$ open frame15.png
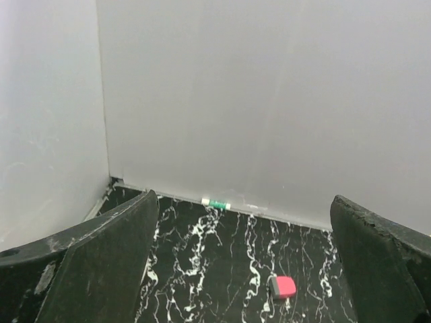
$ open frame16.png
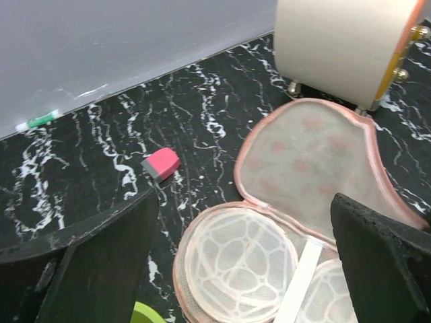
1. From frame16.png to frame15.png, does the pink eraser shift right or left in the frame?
Right
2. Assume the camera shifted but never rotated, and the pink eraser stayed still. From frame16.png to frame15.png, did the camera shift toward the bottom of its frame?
No
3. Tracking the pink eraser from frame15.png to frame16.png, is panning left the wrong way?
No
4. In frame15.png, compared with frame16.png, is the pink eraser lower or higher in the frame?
Lower
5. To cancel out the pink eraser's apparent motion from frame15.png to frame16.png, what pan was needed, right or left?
Left
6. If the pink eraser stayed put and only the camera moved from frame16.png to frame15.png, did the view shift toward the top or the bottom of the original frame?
The top
